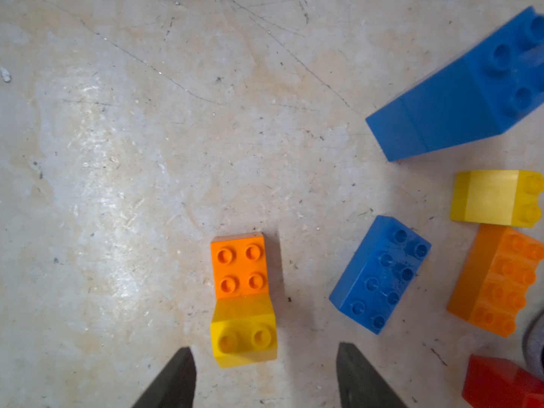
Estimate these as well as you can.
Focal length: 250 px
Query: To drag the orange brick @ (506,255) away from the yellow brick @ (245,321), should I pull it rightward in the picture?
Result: yes
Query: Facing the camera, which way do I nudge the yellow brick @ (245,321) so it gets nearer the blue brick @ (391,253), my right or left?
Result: left
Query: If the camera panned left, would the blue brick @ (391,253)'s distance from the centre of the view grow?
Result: yes
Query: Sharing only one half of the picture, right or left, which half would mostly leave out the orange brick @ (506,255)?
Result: left
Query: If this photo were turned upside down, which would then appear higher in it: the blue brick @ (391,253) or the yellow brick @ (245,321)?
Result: the yellow brick
